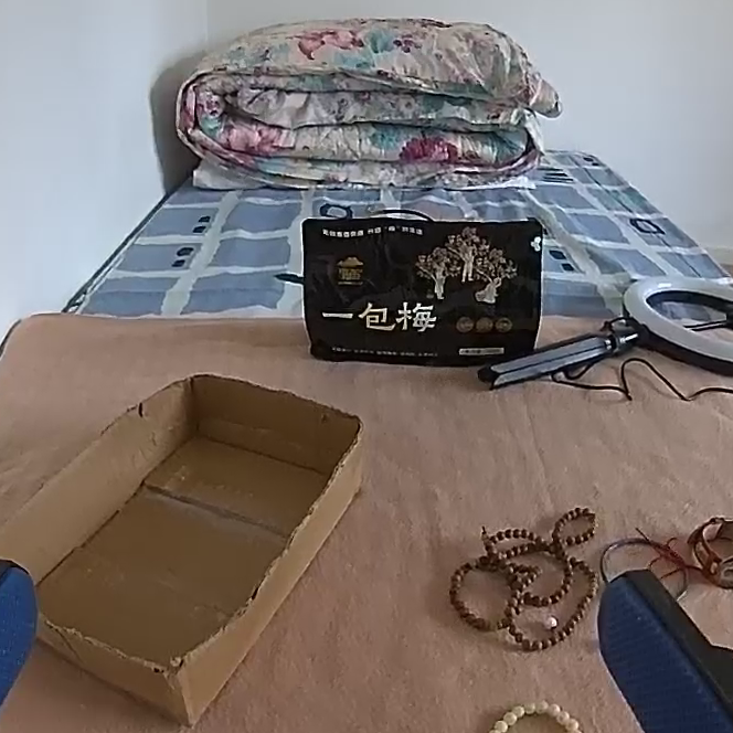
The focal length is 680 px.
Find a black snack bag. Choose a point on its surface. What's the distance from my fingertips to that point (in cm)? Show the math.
Where the fingertips would meet: pixel (309, 552), depth ≈ 13.1 cm
Black snack bag: pixel (423, 288), depth ≈ 66.2 cm
Ahead = object depth − fingertip depth = 66.2 − 13.1 = 53.1 cm
Right of the fingertips ≈ 11.1 cm
Down from the fingertips ≈ -12.0 cm
Straight-line distance = √(ahead² + right² + down²) = √(53.1² + 11.1² + (-12.0)²) = 55.6 cm
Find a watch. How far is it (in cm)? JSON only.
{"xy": [726, 548], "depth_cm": 44.8}
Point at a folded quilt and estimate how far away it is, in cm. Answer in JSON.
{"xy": [362, 106], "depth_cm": 124.2}
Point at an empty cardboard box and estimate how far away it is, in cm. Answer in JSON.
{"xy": [198, 531], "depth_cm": 48.9}
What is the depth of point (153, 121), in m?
1.252
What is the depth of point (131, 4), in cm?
106.1
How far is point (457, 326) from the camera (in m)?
0.670
